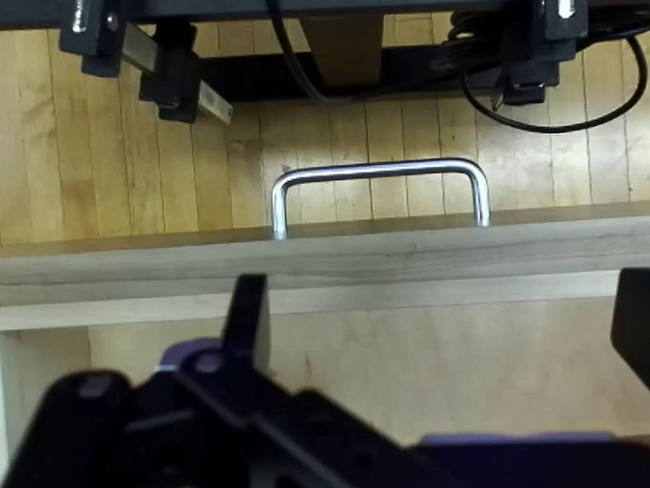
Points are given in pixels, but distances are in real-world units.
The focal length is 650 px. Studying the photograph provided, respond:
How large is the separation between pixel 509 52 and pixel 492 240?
13.8cm

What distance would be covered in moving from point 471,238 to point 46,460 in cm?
19.2

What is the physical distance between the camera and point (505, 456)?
0.096 metres

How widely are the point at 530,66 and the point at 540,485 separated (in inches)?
11.17

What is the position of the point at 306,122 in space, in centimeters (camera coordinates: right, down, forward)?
(-3.2, -20.8, 110.8)

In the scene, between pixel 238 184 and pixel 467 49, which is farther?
pixel 238 184

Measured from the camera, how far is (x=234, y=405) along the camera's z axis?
0.336 ft

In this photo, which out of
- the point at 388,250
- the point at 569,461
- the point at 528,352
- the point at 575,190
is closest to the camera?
the point at 569,461

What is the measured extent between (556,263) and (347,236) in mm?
83

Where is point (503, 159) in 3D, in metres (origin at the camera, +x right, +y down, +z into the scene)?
(0.298, -0.142, 1.088)

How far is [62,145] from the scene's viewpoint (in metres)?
1.124

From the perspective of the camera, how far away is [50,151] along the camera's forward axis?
112.5 centimetres

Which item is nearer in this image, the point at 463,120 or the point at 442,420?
the point at 442,420

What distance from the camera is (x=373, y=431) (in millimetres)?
92

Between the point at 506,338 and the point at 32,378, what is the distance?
247 mm

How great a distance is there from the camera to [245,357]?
0.124m

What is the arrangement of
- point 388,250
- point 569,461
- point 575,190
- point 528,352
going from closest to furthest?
point 569,461 → point 388,250 → point 528,352 → point 575,190

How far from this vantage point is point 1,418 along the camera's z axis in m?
0.285

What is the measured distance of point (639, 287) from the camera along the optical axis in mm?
150

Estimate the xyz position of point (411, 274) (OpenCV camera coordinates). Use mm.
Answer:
(34, 12, 259)

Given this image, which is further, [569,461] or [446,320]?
[446,320]

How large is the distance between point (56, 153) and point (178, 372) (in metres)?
1.117

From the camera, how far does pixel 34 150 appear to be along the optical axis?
1.126 meters
